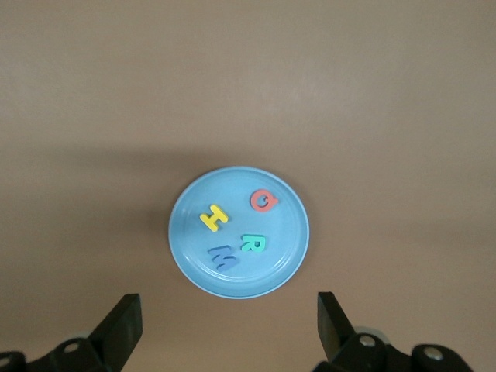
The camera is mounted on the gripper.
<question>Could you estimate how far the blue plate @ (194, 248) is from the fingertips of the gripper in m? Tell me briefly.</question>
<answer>0.290 metres, roughly.</answer>
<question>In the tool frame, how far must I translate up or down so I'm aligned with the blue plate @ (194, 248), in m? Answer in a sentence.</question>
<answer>You'd move 0.063 metres down.</answer>
